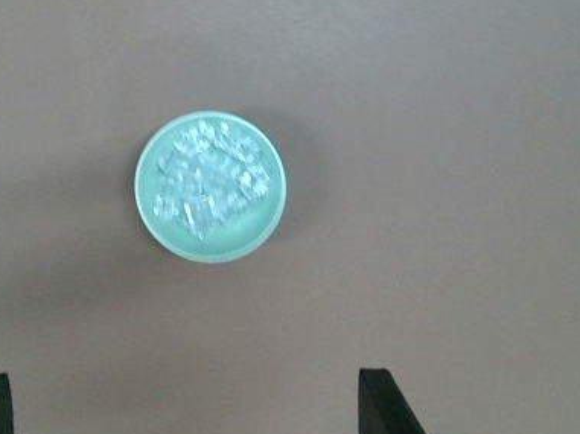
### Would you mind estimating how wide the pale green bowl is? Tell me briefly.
Edge to edge, the pale green bowl spans 134 millimetres.

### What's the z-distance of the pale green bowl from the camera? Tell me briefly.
The pale green bowl is at a depth of 542 millimetres.

